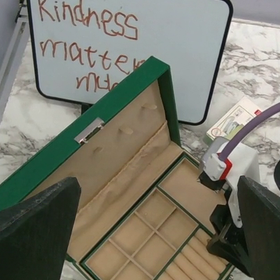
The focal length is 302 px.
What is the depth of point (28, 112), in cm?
53.3
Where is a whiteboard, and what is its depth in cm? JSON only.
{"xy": [166, 37], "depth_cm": 44.8}
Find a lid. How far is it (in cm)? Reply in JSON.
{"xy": [76, 140], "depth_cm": 28.4}
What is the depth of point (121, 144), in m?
0.374
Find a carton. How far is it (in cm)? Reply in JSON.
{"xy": [232, 118], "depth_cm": 52.7}
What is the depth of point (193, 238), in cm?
42.6
